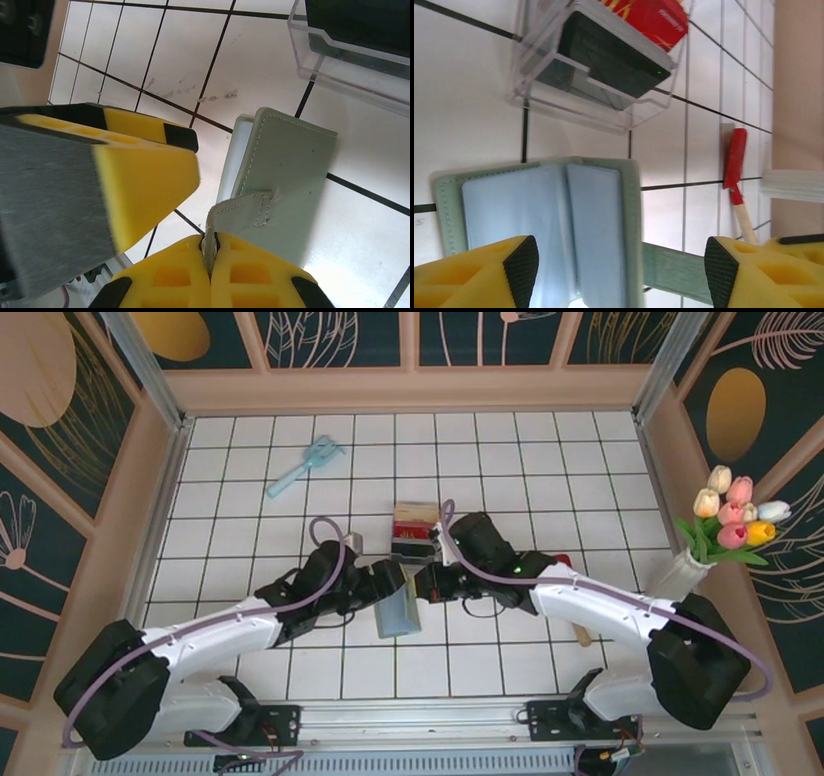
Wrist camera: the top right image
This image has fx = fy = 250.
How far from the tips of my gripper is the box @ <599, 109>?
a: 8.2 centimetres
b: 13.4 centimetres
c: 5.1 centimetres
b
